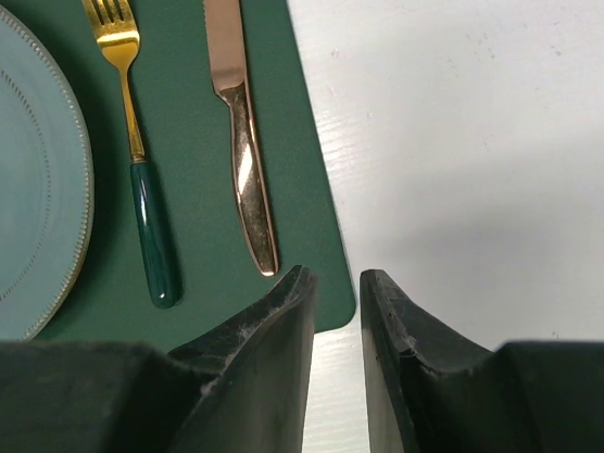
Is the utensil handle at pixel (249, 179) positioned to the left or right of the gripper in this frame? left
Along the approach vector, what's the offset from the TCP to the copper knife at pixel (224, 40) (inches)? 5.3 inches
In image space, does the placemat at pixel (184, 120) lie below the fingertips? no
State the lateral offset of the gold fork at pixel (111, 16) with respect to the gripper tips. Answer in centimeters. 12.1 centimeters left
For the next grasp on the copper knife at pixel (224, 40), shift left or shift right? left
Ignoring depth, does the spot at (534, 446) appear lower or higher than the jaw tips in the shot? lower
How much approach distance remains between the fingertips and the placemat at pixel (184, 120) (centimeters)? 11.0 centimeters
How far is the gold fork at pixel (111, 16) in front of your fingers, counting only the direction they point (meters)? 0.145 meters
